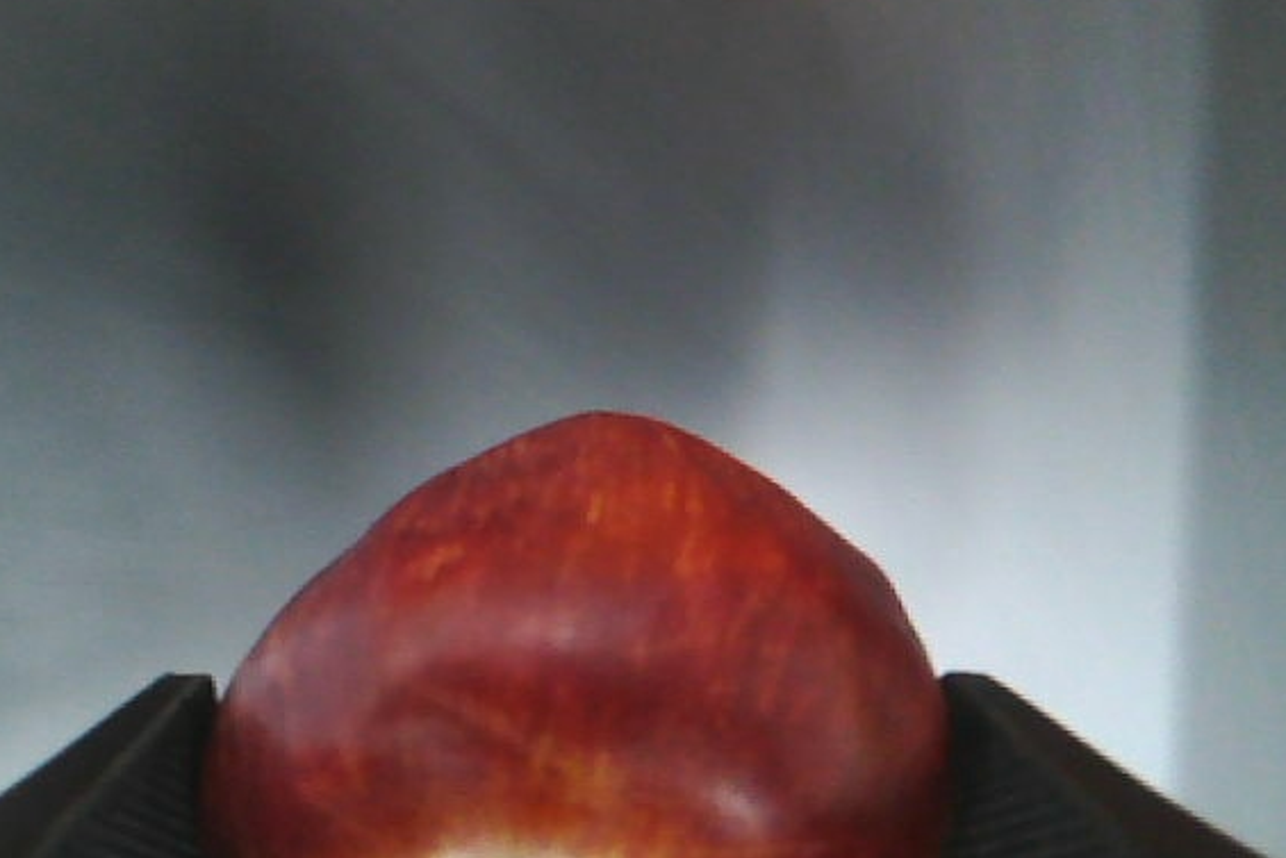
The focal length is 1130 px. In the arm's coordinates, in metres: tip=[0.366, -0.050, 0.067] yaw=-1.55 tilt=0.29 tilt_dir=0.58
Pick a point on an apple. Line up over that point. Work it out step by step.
Apple: pixel (576, 627)
Spot straight below the gripper: (590, 766)
Error right in the picture ≈ 0.001 m
Error up in the picture ≈ 0.021 m
Picture right, in the arm's axes = (cos(yaw), sin(yaw)) = (cos(-1.55), sin(-1.55)) = (0.021, -1.000)
Picture up, in the arm's axes = (-sin(yaw), cos(yaw)) = (1.000, 0.021)
Move = error right × picture right + error up × picture up = 0.001 × (0.021, -1.000) + 0.021 × (1.000, 0.021) = (0.021, -0.001) m
Target = tip + move = (0.366, -0.050) + (0.021, -0.001) = (0.387, -0.051) m
Length of the move = √(0.021² + (-0.001)²) = 0.021 m
Lined up to begin with (within 0.02 m)? 0.021 ≥ 0.02, so no
